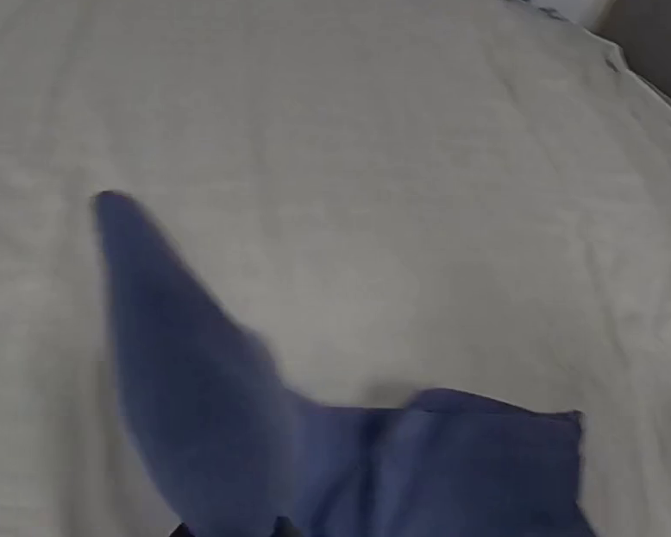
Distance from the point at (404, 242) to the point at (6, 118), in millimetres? The distance is about 375 mm.
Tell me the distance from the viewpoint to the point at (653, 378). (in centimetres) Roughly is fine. The camera is 44 cm from the point at (653, 378).
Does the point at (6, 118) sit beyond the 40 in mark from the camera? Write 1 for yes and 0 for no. 0
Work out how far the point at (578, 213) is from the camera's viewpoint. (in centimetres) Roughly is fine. 54 cm.
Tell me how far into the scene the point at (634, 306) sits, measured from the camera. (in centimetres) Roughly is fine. It's 49 cm away.
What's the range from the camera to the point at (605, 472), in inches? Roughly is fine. Looks like 14 in.
